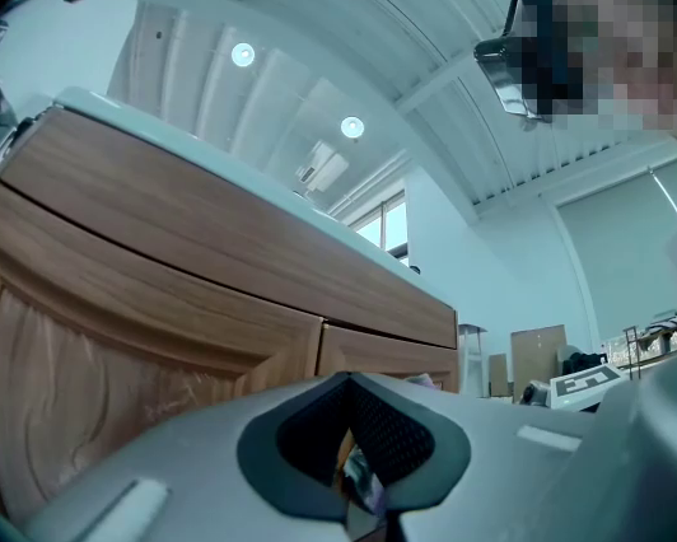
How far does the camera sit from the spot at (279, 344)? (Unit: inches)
Approximately 4.8 in.
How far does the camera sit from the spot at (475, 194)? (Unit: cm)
The camera is 246.8 cm from the spot at (475, 194).
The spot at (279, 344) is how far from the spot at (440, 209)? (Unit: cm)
Best guess: 392.4 cm.
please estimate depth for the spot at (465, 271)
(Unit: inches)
It's roughly 100.9 in from the lens.
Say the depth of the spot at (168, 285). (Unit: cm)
Maybe 9.0 cm.
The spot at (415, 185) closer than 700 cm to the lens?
Yes
